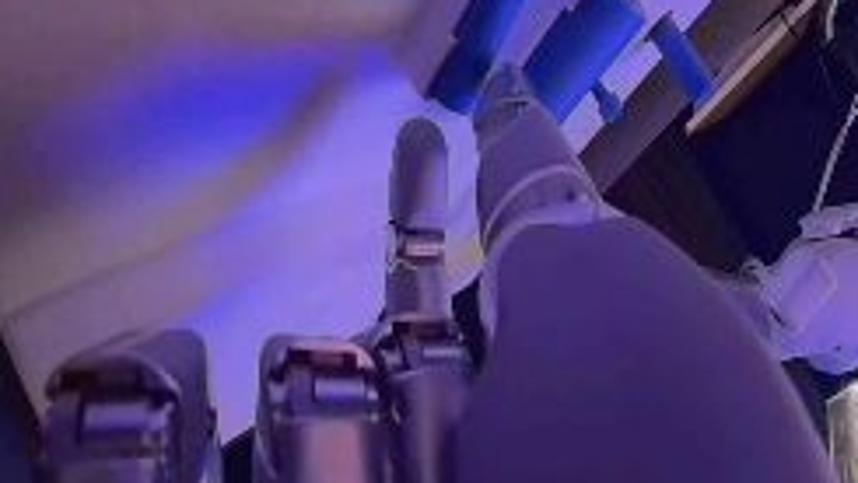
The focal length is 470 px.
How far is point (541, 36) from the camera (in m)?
0.13
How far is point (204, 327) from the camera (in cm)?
15.5
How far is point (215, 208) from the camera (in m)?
0.12
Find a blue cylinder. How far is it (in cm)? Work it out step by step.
Pixel: (572, 54)
Opposite edges: (561, 19), (612, 62)
Apparent size = sqrt((612 - 561)^2 + (62 - 19)^2) = 67 px
Actual size: about 1.9 cm
Distance from the camera = focal length * actual size / apparent size = 470 * 1.9 / 67 = 13.3 cm
